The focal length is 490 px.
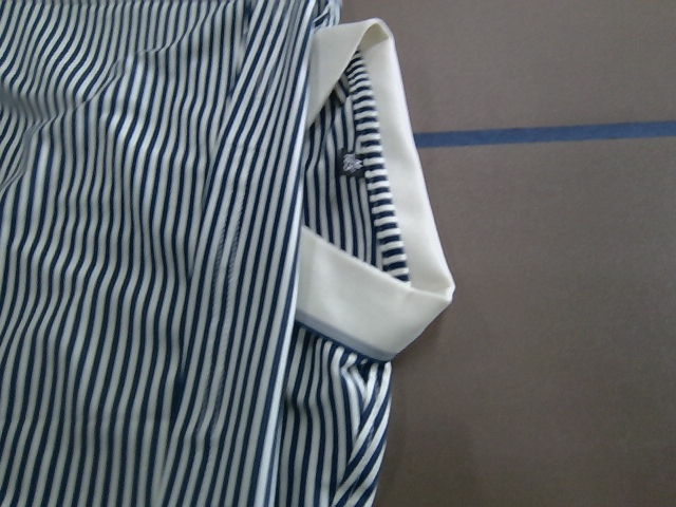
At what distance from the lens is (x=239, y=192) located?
0.800 feet

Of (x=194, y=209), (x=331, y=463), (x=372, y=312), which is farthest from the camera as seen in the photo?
(x=194, y=209)

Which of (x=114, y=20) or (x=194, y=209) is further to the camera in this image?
(x=114, y=20)

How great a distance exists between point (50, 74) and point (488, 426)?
1.001 feet

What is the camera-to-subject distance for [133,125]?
0.882ft

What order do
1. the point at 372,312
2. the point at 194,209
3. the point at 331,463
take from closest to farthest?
the point at 331,463
the point at 372,312
the point at 194,209

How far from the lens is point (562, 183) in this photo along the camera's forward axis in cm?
25.4

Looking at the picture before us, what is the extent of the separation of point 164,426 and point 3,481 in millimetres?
69

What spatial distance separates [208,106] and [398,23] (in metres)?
0.129

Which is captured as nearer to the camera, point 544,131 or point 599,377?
point 599,377

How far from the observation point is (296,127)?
10.02 inches

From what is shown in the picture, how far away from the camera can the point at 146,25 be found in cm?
30.1

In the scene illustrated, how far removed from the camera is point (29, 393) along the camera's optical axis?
0.721 feet

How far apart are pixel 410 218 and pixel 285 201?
62 millimetres

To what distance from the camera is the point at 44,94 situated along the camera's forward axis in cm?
28.3

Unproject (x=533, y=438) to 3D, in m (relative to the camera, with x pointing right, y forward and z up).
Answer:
(0.082, 0.206, -0.079)

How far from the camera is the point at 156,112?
274 millimetres

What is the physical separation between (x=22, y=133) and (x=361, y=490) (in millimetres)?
268

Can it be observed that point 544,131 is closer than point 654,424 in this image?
No

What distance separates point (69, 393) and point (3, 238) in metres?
0.092

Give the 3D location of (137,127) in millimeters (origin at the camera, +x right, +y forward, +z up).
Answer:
(-111, 269, 69)

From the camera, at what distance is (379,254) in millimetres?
235

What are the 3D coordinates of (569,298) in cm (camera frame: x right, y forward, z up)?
(10.8, 22.9, -2.2)
